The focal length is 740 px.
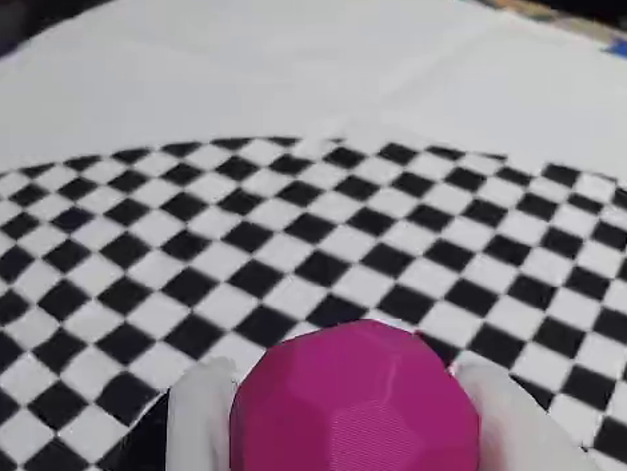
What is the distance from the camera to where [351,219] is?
0.342m

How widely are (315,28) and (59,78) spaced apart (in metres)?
0.198

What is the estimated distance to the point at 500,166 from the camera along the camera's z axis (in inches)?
15.11

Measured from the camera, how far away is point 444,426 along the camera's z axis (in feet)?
0.310

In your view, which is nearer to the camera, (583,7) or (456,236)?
(456,236)

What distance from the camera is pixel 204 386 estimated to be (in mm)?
113

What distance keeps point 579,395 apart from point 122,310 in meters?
0.185

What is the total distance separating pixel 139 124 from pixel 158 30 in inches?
6.31

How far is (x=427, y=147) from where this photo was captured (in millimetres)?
398

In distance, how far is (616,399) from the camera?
0.831 ft

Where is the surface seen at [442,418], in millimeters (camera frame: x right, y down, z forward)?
(17, 25, 95)

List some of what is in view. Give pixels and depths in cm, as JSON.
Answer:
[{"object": "ball", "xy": [354, 442], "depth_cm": 8.9}]

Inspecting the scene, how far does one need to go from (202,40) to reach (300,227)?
24.5cm

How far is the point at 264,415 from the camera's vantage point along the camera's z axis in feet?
0.324

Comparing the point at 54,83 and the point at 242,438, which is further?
the point at 54,83

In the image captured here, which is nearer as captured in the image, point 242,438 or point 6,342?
point 242,438

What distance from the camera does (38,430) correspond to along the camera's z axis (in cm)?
24.0

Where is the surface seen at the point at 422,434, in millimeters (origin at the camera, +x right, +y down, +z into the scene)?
(14, 26, 91)
